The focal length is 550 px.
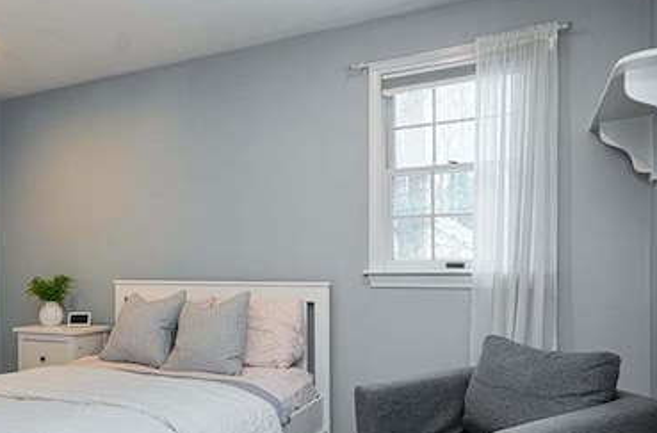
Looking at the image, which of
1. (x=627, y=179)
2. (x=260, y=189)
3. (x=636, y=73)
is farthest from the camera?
(x=260, y=189)

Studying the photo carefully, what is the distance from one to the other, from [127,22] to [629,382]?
3.16 m

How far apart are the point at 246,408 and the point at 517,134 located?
6.08ft

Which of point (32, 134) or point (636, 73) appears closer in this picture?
point (636, 73)

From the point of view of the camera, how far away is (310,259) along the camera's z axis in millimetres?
3318

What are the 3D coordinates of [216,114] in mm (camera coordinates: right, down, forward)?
(-753, -664, 3601)

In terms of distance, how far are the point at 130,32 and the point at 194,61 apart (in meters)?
0.55

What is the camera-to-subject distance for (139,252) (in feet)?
12.3

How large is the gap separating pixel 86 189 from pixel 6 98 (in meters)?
1.16

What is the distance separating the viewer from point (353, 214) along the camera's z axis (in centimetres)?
325

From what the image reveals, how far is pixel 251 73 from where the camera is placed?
3540 mm

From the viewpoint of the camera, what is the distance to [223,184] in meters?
3.55

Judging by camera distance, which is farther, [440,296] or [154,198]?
[154,198]

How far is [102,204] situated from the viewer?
3.86 meters

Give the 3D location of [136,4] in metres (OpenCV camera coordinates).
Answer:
(-1.03, -1.12, 2.88)

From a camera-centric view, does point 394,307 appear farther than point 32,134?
No

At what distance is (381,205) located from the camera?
10.7ft

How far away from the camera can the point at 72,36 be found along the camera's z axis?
10.5 ft

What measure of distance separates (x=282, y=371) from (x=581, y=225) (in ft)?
5.35

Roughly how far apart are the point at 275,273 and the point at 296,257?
0.17 meters

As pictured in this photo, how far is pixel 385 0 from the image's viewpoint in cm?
310

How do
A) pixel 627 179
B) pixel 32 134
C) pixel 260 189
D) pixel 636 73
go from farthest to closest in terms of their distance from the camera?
pixel 32 134
pixel 260 189
pixel 627 179
pixel 636 73

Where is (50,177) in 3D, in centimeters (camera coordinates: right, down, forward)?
(-218, -31, 403)
